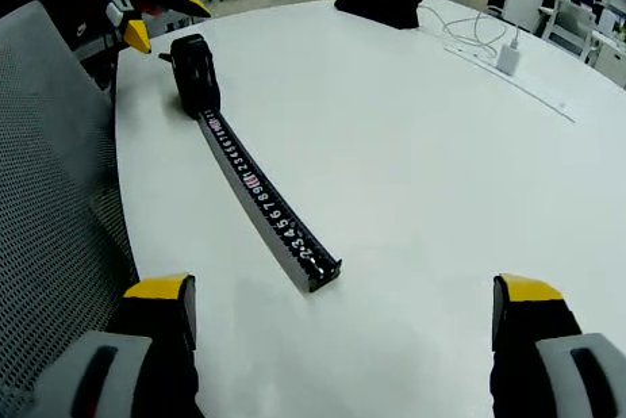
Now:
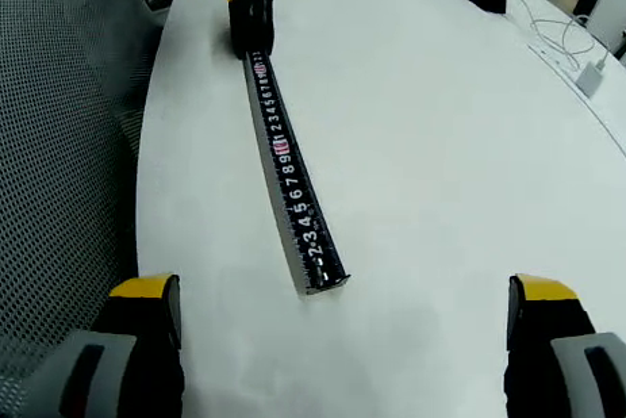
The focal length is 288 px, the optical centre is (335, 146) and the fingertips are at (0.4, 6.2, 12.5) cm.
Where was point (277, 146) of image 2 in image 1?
[248, 181]
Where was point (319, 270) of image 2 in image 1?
[314, 267]
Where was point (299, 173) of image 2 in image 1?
[273, 197]
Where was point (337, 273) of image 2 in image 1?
[330, 264]
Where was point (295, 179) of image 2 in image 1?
[271, 202]
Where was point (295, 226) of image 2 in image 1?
[282, 238]
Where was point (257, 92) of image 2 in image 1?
[218, 143]
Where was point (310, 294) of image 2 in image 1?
[312, 291]
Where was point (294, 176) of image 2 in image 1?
[269, 201]
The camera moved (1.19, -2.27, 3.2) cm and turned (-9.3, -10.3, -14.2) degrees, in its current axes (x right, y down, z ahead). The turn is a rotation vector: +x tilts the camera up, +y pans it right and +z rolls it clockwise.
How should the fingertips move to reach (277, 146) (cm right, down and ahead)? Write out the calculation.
In image 1: (248, 181)
Lens distortion: small
Corrected for the turn = (248, 181) rotated by (9.3, 10.3, 14.2) degrees = (302, 119)
Disparity in y = 119 - 146 = -27 px
Pixels from centre = 119 - 146 = -27 px
Depth = (focal length · move down - pixels from centre · move ahead) / disparity = (288 · (-2.27) - (-27) · 3.2) / (-27) = (-653.76 - (-86.4)) / (-27) = -567.36 / (-27) = 21.0 cm
Right of the camera = (x - centre x) · depth / focal length = (277 - 335) · 21.0 / 288 = -4.2 cm
Down from the camera = (y - centre y) · depth / focal length = (146 - 146) · 21.0 / 288 = 0.0 cm
Offset = (right, down, depth) - fingertips = (-4.2, 0.0, 21.0) - (0.4, 6.2, 12.5) = (-4.6, -6.2, 8.5) cm
Between the fingers? no
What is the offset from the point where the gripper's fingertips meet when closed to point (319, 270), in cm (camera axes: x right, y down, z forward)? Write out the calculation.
In image 1: (314, 267)
Lens distortion: small
Corrected for the turn = (314, 267) rotated by (9.3, 10.3, 14.2) degrees = (343, 213)
Disparity in y = 213 - 270 = -57 px
Pixels from centre = 213 - 146 = 67 px
Depth = (focal length · move down - pixels from centre · move ahead) / disparity = (288 · (-2.27) - 67 · 3.2) / (-57) = (-653.76 - 214.4) / (-57) = -868.16 / (-57) = 15.2 cm
Right of the camera ≈ -0.9 cm
Down from the camera ≈ 7.0 cm
Offset = (right, down, depth) - fingertips = (-0.9, 7.0, 15.2) - (0.4, 6.2, 12.5) = (-1.3, 0.8, 2.7) cm
Between the fingers? no
